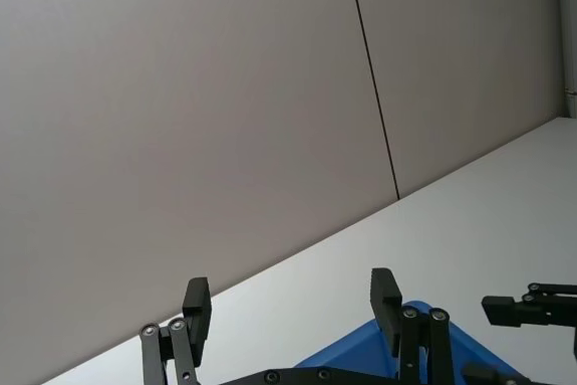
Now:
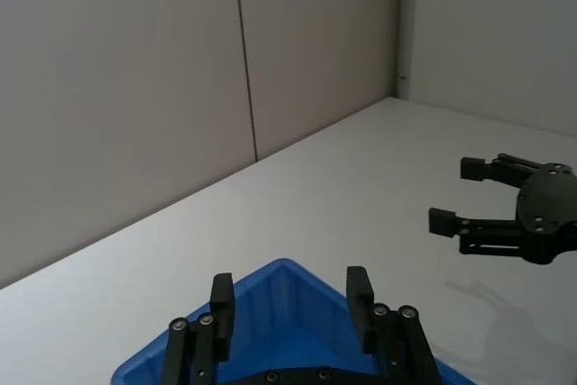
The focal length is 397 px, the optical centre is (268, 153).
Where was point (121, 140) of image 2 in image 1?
[266, 183]
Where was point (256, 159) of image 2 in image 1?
[398, 197]
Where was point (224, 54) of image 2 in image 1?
[356, 97]
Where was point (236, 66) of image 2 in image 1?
[369, 106]
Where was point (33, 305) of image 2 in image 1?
hidden
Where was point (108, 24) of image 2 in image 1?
[250, 86]
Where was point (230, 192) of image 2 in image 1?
[371, 230]
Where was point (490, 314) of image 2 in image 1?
out of view
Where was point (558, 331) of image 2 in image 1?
out of view
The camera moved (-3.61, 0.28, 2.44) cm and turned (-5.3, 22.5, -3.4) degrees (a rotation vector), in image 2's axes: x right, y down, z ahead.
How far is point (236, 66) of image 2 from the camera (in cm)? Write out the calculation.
In image 1: (369, 106)
Lens distortion: small
Corrected for the turn = (369, 106) rotated by (5.3, -22.5, 3.4) degrees = (215, 71)
Shift in x = 215 - 236 = -21 px
Pixels from centre = 215 - 268 = -53 px
Depth = (focal length × move right - pixels from centre × move ahead) / shift = (397 × (-3.61) - (-53) × 2.44) / (-21) = (-1433.17 - (-129.32)) / (-21) = -1303.85 / (-21) = 62.1 cm
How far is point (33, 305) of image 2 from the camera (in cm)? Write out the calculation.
In image 1: hidden, so can't triangulate
Depth by eye ≈ 43.4 cm
